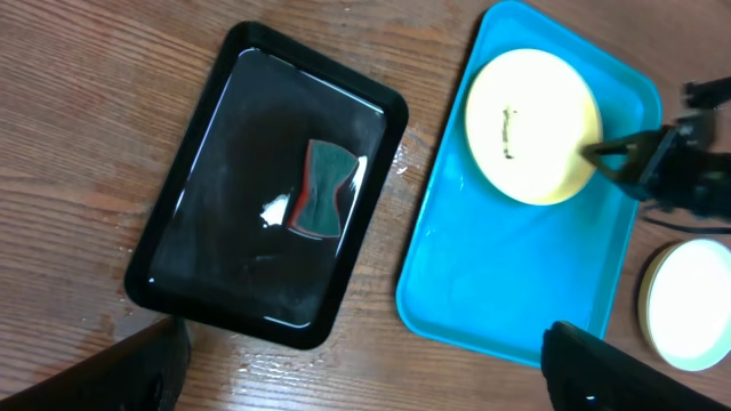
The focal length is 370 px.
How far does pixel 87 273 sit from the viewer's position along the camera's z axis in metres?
0.328

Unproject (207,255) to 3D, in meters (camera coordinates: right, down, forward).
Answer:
(-0.154, 0.047, 0.357)

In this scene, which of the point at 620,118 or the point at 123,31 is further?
the point at 620,118

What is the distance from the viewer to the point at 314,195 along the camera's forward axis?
0.384 meters

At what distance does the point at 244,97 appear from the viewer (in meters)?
0.365

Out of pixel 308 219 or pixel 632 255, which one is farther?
pixel 632 255

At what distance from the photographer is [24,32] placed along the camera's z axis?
31.5cm

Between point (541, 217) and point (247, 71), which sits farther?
point (541, 217)

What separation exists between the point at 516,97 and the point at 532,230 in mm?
165

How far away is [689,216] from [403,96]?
0.480 metres

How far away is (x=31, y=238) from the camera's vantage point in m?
0.316

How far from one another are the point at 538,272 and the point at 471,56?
27.8 cm

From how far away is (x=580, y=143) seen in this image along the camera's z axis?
464 mm

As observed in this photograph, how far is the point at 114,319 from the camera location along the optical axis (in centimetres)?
33.5

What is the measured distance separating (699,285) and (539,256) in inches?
11.41

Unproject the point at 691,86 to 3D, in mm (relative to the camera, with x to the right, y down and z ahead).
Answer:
(334, -124, 377)

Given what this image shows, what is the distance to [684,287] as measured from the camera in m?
0.537

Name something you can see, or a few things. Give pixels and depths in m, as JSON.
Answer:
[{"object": "black tray", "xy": [195, 204], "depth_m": 0.353}, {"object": "pale plate", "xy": [685, 303], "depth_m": 0.539}, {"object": "sponge", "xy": [320, 188], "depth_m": 0.385}, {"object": "table", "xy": [91, 103], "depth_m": 0.329}]
